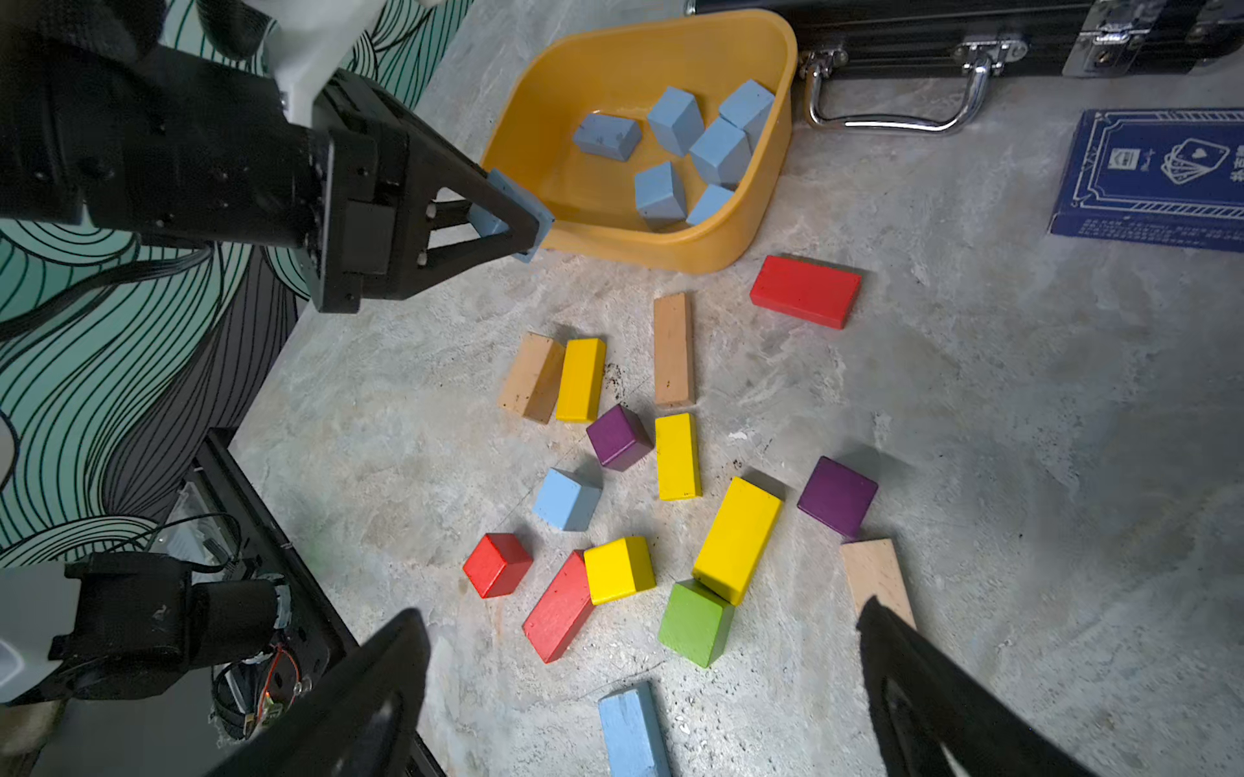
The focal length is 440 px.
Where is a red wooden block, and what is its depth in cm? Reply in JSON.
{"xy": [801, 289], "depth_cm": 27.5}
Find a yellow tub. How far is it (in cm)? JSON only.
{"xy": [606, 71], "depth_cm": 38.1}
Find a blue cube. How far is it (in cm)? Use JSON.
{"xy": [676, 120], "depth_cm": 33.4}
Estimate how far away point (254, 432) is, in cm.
51.8
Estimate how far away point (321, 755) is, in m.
0.069
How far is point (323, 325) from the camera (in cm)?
51.3
